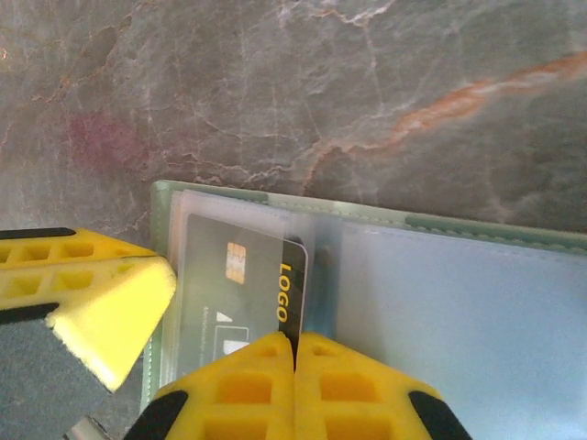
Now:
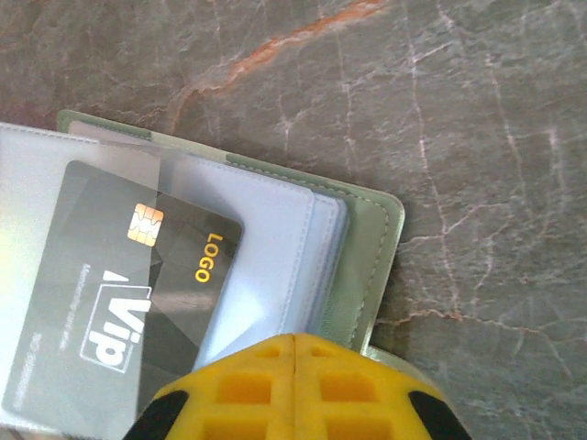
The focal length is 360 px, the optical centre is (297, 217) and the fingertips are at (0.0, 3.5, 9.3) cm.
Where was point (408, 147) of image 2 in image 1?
out of view
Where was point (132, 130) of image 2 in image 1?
[243, 195]
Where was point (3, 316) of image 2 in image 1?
out of view
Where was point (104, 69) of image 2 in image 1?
[197, 111]
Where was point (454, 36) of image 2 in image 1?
out of view
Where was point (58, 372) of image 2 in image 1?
out of view
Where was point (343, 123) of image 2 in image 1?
out of view
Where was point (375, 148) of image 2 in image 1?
out of view
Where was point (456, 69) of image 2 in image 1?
out of view
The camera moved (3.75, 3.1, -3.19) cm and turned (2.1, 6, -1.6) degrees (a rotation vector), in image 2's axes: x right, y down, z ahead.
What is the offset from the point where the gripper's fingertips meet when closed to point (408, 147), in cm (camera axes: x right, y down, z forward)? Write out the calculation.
Match in image 1: out of view, so can't triangulate
Depth by eye ≈ 9.1 cm
Right of the camera = (x − centre x) × depth / focal length = (408 − 297) × 9.1 / 360 = 2.8 cm
Down from the camera = (y − centre y) × depth / focal length = (147 − 217) × 9.1 / 360 = -1.8 cm
Offset = (right, down, depth) − fingertips = (2.8, -1.8, 9.1) − (0.0, 3.5, 9.3) = (2.8, -5.3, -0.2) cm
Would closing now pinch that exact spot? no
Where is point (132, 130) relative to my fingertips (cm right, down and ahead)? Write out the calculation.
Match in image 1: (243, 195)
Lens distortion: small
Corrected for the turn = (243, 195) rotated by (-2.1, -6, 1.6) degrees = (204, 206)
Shift in y = 206 − 130 = 76 px
Pixels from centre = 206 − 217 = -11 px
Depth = (focal length × move down − pixels from centre × move ahead) / shift = (360 × 3.1 − (-11) × (-3.19)) / 76 = (1116 − 35.09) / 76 = 1080.91 / 76 = 14.2 cm
Right of the camera = (x − centre x) × depth / focal length = (132 − 297) × 14.2 / 360 = -6.5 cm
Down from the camera = (y − centre y) × depth / focal length = (130 − 217) × 14.2 / 360 = -3.4 cm
Offset = (right, down, depth) − fingertips = (-6.5, -3.4, 14.2) − (0.0, 3.5, 9.3) = (-6.5, -6.9, 4.9) cm
Would closing now pinch that exact spot? no
